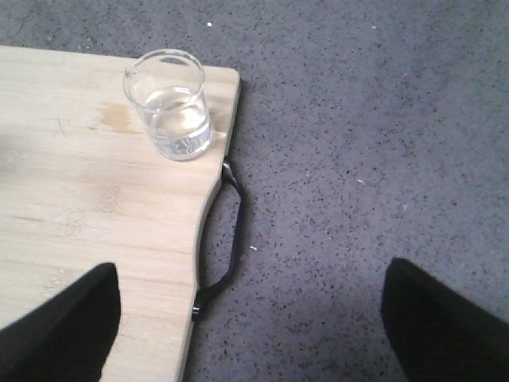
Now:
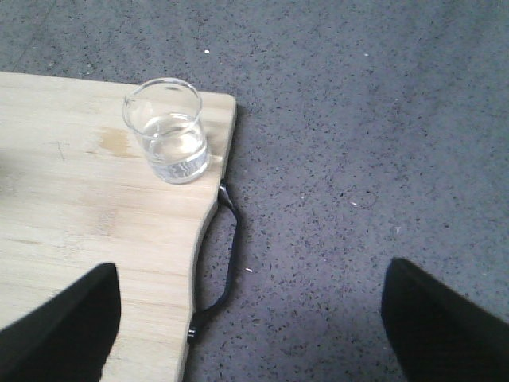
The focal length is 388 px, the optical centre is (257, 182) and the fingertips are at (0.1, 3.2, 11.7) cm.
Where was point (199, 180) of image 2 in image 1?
[202, 156]
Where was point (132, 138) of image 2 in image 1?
[133, 114]
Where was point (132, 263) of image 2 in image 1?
[136, 241]
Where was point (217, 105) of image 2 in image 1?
[220, 79]
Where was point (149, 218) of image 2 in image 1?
[152, 195]
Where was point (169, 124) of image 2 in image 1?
[171, 99]
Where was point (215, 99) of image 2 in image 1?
[218, 73]
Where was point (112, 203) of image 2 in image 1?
[114, 180]
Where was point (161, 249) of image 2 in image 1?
[164, 227]
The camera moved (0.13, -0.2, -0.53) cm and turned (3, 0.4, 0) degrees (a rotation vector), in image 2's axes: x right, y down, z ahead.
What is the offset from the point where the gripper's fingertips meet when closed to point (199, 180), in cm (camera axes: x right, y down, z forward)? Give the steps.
In image 1: (202, 156)
Lens distortion: small
Corrected for the turn = (202, 156) rotated by (-3, -0.4, 0) degrees = (199, 176)
Disparity in y = 176 - 180 = -4 px, too small to triangulate
Estimated depth ~ 28.4 cm
Right of the camera = (x - centre x) * depth / focal length = (199 - 257) * 28.4 / 388 = -4.2 cm
Down from the camera = (y - centre y) * depth / focal length = (180 - 182) * 28.4 / 388 = -0.1 cm
Offset = (right, down, depth) - fingertips = (-4.2, -0.1, 28.4) - (0.1, 3.2, 11.7) = (-4.3, -3.3, 16.7) cm
Between the fingers? no
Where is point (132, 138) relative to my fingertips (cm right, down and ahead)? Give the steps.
In image 1: (133, 114)
Lens distortion: small
Corrected for the turn = (133, 114) rotated by (-3, -0.4, 0) degrees = (131, 135)
Disparity in y = 135 - 138 = -3 px, too small to triangulate
Estimated depth ~ 30.4 cm
Right of the camera = (x - centre x) * depth / focal length = (132 - 257) * 30.4 / 388 = -9.8 cm
Down from the camera = (y - centre y) * depth / focal length = (138 - 182) * 30.4 / 388 = -3.4 cm
Offset = (right, down, depth) - fingertips = (-9.8, -3.4, 30.4) - (0.1, 3.2, 11.7) = (-9.9, -6.6, 18.7) cm
Between the fingers? no
